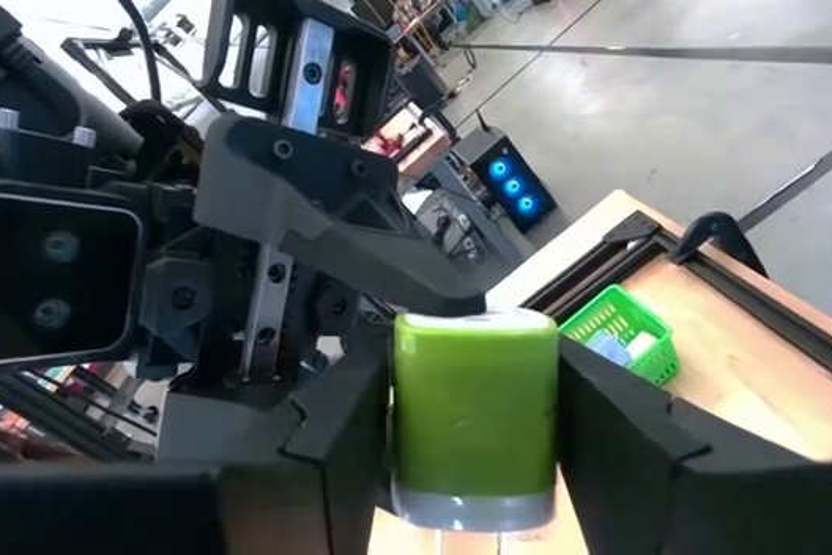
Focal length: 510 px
* **the green charger at (475,478) camera depth:** 8.7 cm
